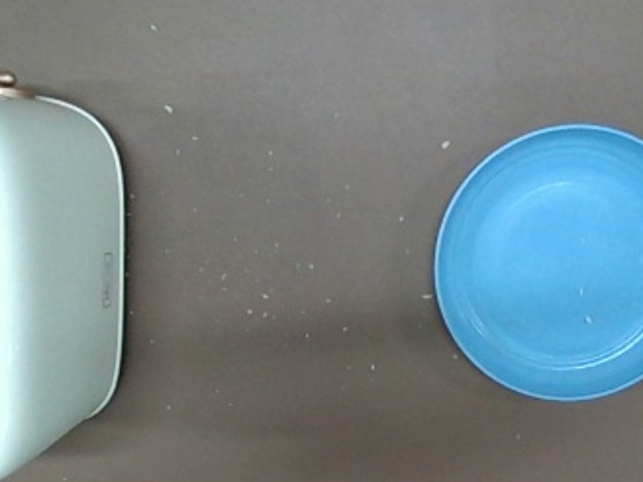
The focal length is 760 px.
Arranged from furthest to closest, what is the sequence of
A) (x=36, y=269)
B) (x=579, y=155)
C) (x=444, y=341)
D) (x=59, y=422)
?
(x=444, y=341)
(x=579, y=155)
(x=59, y=422)
(x=36, y=269)

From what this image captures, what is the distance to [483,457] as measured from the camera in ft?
1.870

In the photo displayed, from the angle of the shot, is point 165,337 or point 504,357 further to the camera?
point 165,337

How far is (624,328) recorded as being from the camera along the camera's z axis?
539 millimetres

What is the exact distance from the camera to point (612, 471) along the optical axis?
55.9cm

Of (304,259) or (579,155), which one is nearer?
(579,155)

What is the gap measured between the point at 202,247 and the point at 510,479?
29.4cm

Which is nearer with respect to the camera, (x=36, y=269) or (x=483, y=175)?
(x=36, y=269)

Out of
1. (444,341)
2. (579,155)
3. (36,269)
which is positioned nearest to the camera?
(36,269)

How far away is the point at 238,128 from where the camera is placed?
56.2cm

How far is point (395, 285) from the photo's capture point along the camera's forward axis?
1.846 ft

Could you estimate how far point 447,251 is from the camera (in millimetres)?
539

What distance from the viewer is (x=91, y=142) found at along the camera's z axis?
53.0cm

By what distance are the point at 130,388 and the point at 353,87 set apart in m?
0.281

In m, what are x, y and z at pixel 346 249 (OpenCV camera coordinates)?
(0.019, 0.007, 0.564)

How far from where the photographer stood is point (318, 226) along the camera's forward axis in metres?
0.564

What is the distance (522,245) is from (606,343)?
9.9 cm

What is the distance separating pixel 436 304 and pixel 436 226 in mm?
58

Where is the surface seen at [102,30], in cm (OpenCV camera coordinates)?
(-14.8, -14.3, 56.5)

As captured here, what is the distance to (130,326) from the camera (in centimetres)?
58.7

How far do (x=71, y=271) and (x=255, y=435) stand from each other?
19.5cm

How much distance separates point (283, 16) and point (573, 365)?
32.5 centimetres

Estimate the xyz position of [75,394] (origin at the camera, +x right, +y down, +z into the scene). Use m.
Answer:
(-0.157, 0.100, 0.506)
